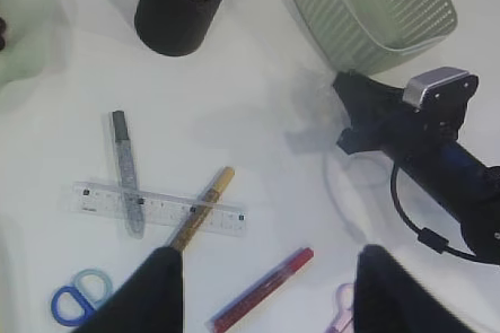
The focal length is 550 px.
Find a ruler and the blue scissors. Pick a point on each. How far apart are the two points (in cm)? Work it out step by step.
Ruler: pixel (95, 199), depth ≈ 51.5 cm
Blue scissors: pixel (77, 291), depth ≈ 48.1 cm
Offset in the image plane ≈ 7.6 cm
Depth offset = 51.5 - 48.1 = 3.4 cm
Straight-line distance = √(offset in the image plane² + depth offset²) = √(7.6² + 3.4²) = 8.3 cm
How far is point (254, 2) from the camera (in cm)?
69.3
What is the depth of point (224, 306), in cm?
52.6
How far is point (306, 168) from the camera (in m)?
0.621
